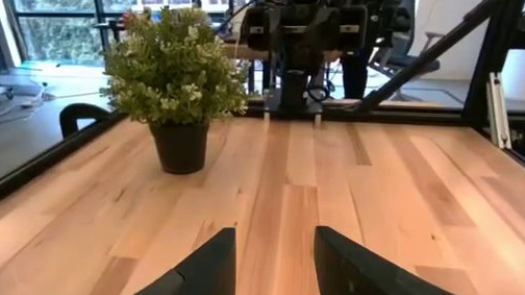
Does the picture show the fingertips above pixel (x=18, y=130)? No.
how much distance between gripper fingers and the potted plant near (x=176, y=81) 33.9cm.
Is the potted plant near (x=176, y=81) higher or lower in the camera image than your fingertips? Higher.
